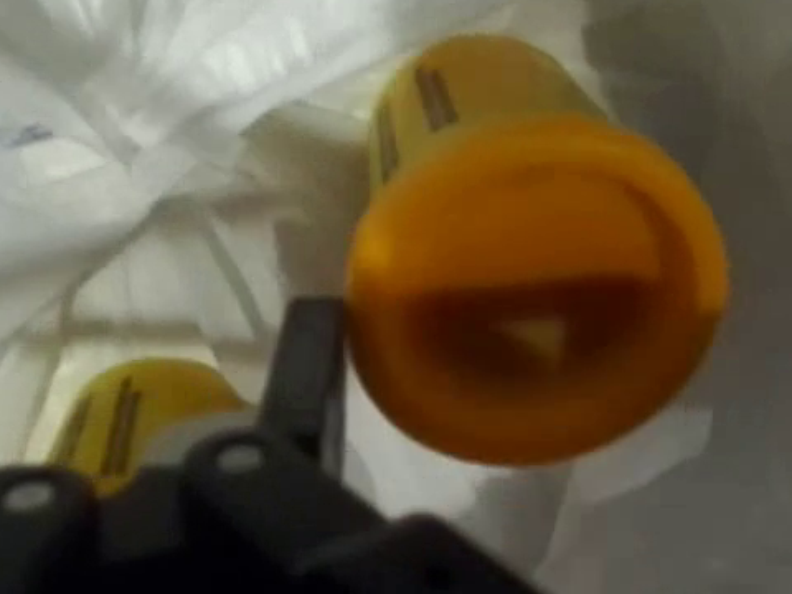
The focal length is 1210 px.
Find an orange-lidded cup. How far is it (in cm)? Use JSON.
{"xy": [538, 292], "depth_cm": 15.6}
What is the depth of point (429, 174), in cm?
14.7
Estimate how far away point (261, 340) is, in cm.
21.4
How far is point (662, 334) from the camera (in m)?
0.16
